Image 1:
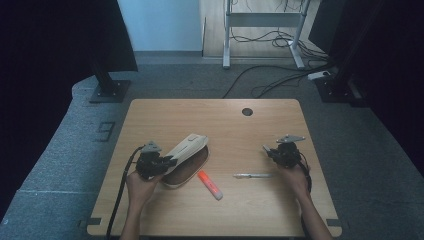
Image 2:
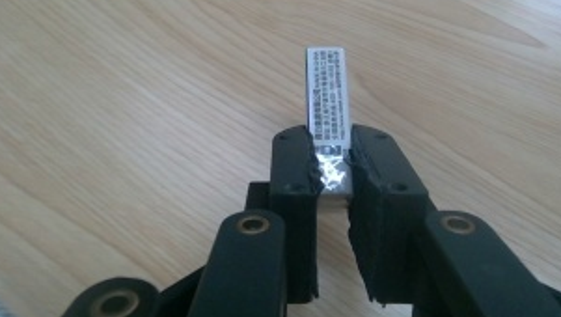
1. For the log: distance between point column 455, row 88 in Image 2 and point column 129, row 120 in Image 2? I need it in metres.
0.121 m
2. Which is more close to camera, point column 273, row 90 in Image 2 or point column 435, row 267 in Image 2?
Point column 435, row 267 in Image 2
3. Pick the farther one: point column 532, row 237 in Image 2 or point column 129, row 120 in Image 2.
Point column 129, row 120 in Image 2
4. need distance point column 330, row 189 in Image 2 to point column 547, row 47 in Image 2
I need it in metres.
0.122 m
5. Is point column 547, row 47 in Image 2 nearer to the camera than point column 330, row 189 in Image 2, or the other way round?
Point column 330, row 189 in Image 2
